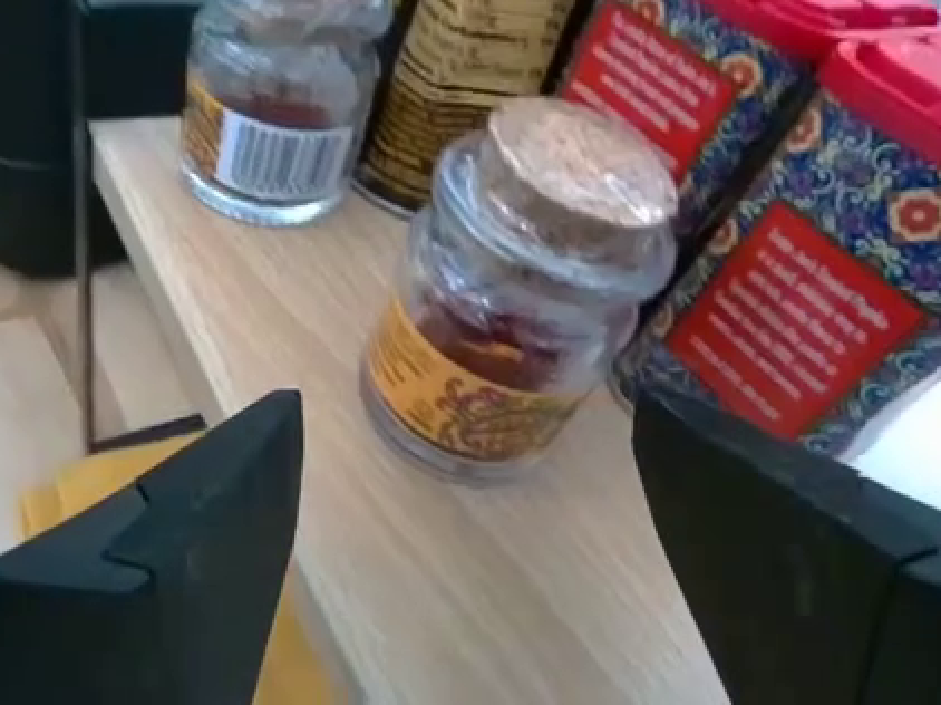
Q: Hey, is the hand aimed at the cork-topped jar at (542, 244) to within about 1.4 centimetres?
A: No
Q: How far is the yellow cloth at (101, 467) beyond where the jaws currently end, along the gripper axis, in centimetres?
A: I'd say 12.7 centimetres.
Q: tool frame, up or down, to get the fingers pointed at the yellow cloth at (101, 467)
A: You'd move down.
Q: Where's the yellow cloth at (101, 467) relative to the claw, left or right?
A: Should be left.
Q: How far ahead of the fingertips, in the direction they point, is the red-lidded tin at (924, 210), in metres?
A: 0.007 metres or so.
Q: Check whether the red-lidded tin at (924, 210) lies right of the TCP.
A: Yes
